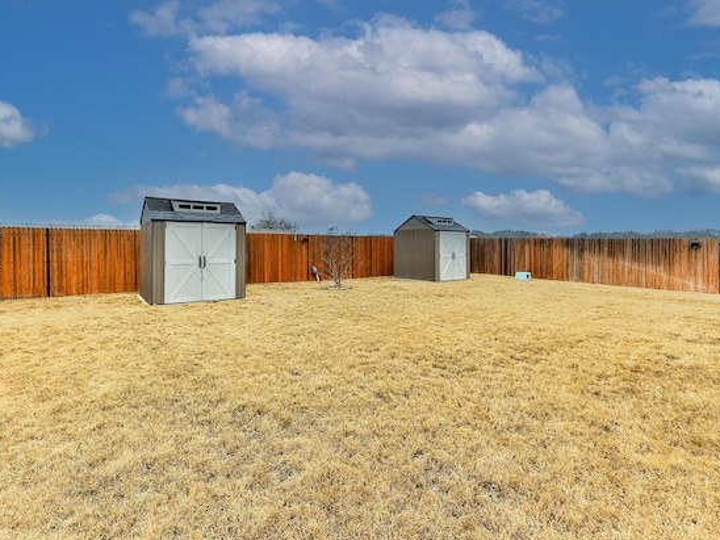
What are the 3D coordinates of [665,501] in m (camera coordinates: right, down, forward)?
(1.96, 1.49, 2.78)

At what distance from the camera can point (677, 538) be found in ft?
8.01

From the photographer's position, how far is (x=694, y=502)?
2780 millimetres

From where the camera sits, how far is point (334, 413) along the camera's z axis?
12.9ft

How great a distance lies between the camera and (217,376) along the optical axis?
4.91m

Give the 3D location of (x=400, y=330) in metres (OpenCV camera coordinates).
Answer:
(0.68, 1.03, 7.21)

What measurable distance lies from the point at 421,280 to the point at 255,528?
1448 centimetres

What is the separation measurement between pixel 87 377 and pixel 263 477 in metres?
3.17

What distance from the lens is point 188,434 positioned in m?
3.49

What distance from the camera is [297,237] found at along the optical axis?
15.7 metres

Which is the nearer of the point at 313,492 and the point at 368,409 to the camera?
the point at 313,492

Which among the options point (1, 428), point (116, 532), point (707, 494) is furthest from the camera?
point (1, 428)

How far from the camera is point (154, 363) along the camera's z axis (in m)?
5.39

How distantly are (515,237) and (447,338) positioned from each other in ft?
44.7

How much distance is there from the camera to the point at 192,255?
10415 millimetres

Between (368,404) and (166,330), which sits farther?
(166,330)

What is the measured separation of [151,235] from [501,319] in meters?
8.14

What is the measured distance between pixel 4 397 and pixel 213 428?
8.07ft

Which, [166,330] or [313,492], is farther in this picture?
[166,330]

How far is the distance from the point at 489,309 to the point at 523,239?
1011 centimetres

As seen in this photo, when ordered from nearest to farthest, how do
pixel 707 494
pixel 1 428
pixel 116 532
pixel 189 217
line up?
pixel 116 532, pixel 707 494, pixel 1 428, pixel 189 217

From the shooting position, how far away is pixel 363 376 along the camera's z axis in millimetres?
4917

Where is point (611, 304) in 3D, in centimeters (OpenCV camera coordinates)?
(587, 80, 1003)
